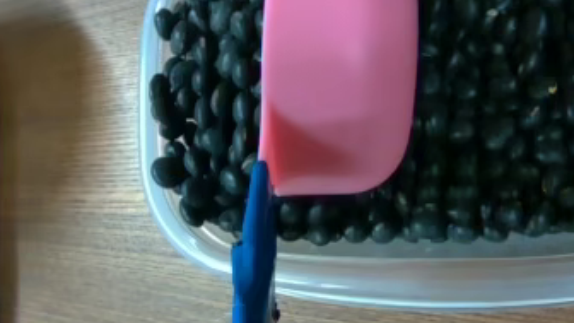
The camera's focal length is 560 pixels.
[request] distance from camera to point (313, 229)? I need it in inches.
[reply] 6.9 inches.
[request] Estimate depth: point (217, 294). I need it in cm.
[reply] 25.2 centimetres.
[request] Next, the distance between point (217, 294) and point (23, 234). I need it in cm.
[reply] 13.9 centimetres.
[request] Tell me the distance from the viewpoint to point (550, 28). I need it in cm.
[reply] 17.1 centimetres.
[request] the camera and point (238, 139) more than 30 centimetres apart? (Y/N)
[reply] N.
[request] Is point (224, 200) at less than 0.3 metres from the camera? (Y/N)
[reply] Y.
